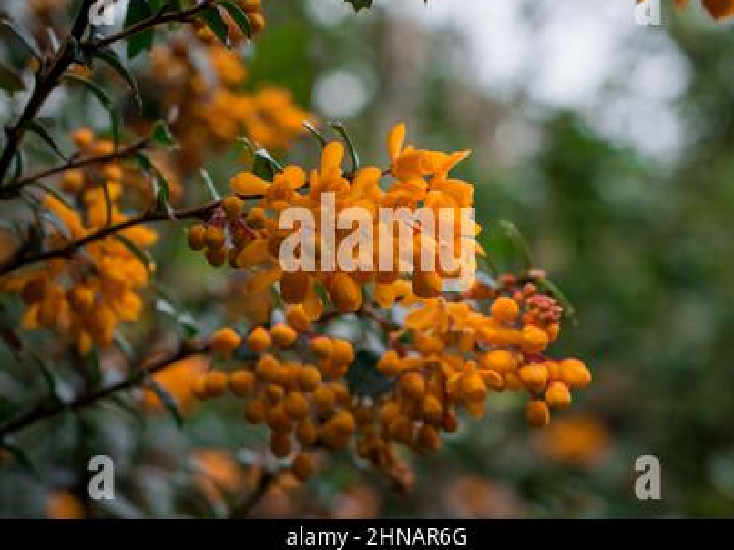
please estimate depth for the dense flower bunch located at [416, 348]
Answer in centimeters. Answer: It's 27 cm away.
please estimate depth for the thin twig located at [75, 166]
Answer in centimeters. Answer: It's 27 cm away.
please estimate depth for point [172, 75]
Answer in centimeters. Answer: It's 35 cm away.
please estimate depth for point [301, 272]
Answer in centimeters. Answer: It's 23 cm away.
please estimate depth for point [93, 286]
Answer in centimeters. Answer: It's 27 cm away.
please estimate depth for point [470, 345]
Answer in centimeters. Answer: It's 26 cm away.
How far from the thin twig located at [75, 166] is the dense flower bunch located at [416, 348]? Answer in centimeters. Answer: It's about 8 cm.
Can you estimate how far point [301, 272] is from point [470, 345]? Answer in centimeters. Answer: The distance is about 4 cm.
